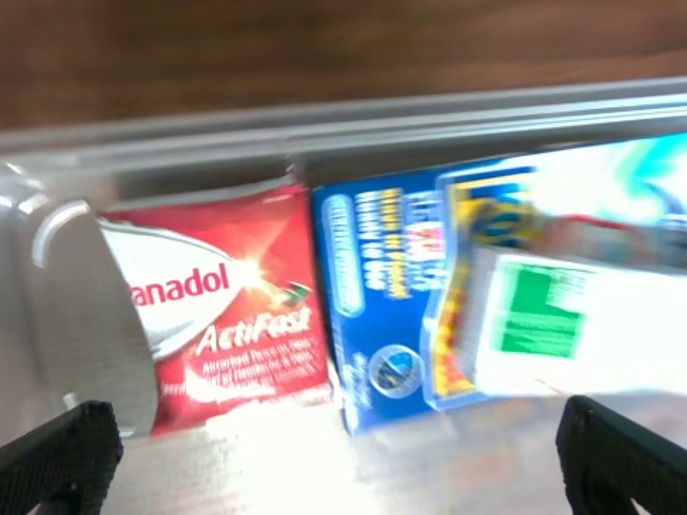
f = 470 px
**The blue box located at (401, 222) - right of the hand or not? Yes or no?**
Yes.

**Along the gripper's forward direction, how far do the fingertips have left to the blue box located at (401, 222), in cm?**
9.0

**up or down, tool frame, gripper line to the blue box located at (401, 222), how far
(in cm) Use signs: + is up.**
+0.8

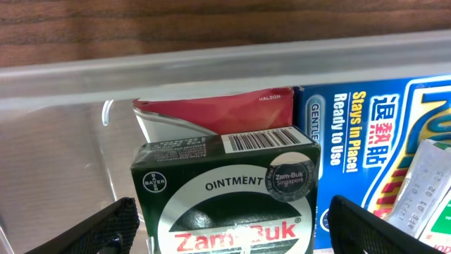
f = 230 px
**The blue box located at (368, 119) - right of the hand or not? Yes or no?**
Yes.

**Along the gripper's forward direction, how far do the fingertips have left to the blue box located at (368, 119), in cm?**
2.5

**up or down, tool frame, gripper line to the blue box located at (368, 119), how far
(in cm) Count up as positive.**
+2.9

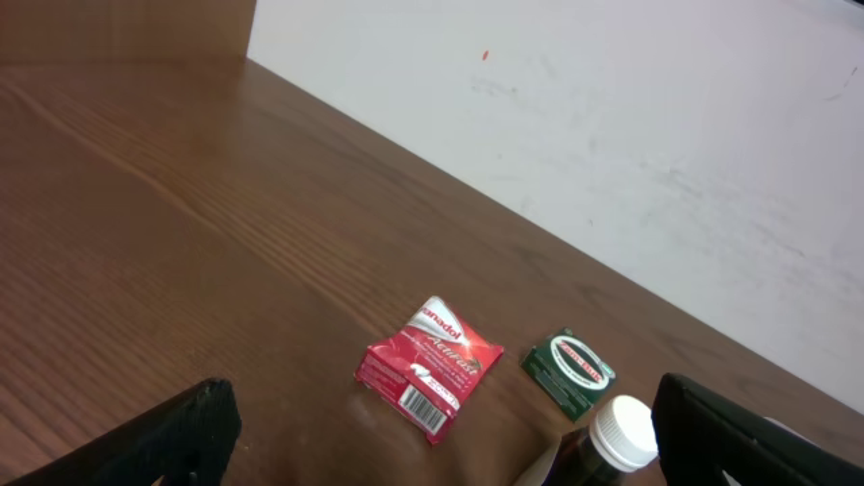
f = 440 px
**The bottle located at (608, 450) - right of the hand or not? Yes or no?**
Yes.

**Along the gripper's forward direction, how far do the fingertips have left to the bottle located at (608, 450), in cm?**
7.1

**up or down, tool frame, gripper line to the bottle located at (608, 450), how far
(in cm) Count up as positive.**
-10.5

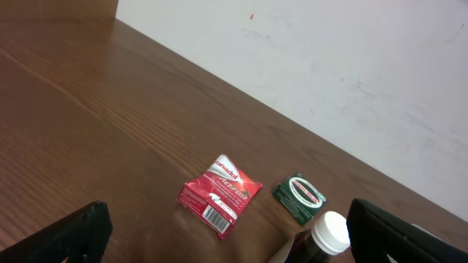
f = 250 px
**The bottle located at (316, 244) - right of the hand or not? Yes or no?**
Yes.

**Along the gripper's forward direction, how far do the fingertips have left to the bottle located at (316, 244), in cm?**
7.2

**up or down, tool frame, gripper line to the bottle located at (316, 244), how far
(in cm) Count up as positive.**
-10.9

